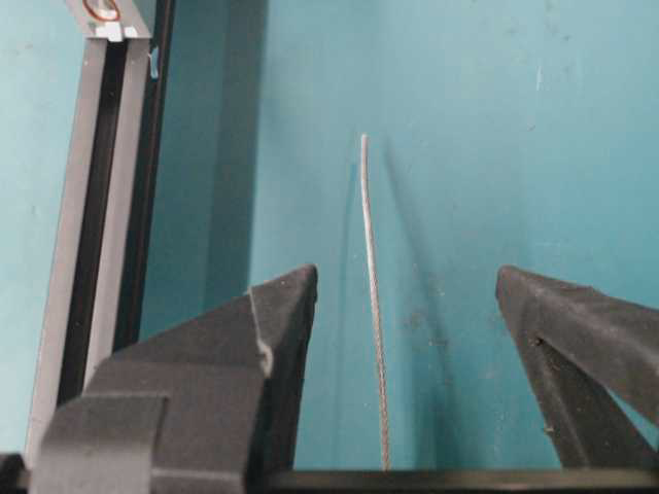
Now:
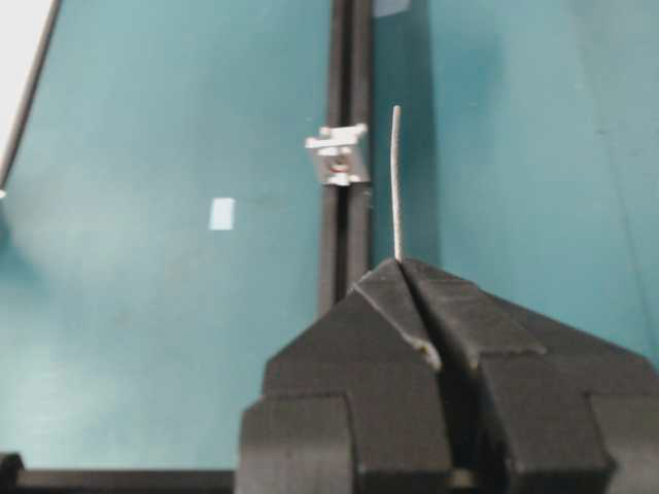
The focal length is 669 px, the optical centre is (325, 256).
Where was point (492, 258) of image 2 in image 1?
[321, 158]
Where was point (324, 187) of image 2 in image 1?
[91, 42]
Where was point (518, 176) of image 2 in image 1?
[366, 50]
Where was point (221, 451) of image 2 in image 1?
out of view
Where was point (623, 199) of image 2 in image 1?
[489, 93]
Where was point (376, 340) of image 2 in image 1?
on the gripper
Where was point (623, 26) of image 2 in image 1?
out of view
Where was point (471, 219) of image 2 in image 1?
[300, 103]
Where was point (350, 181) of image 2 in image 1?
[124, 36]
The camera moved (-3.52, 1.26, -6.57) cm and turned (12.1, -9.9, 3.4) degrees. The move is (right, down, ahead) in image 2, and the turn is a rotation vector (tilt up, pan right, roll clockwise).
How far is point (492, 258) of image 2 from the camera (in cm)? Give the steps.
Match in image 1: (321, 158)
Lens distortion: small
Corrected for the turn = (321, 158) rotated by (-12.1, 9.9, -3.4) degrees = (436, 297)
Disparity in x = 436 - 492 = -56 px
Pixels from centre = 436 - 325 = 111 px
Depth = (focal length · move right - pixels from centre · move ahead) / disparity = (669 · (-3.52) - 111 · (-6.57)) / (-56) = (-2354.88 - (-729.27)) / (-56) = -1625.61 / (-56) = 29.0 cm
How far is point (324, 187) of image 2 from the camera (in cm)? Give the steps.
Match in image 1: (91, 42)
Lens distortion: small
Corrected for the turn = (91, 42) rotated by (-12.1, 9.9, -3.4) degrees = (214, 206)
Disparity in x = 214 - 324 = -110 px
Pixels from centre = 214 - 325 = -111 px
Depth = (focal length · move right - pixels from centre · move ahead) / disparity = (669 · (-3.52) - (-111) · (-6.57)) / (-110) = (-2354.88 - 729.27) / (-110) = -3084.15 / (-110) = 28.0 cm
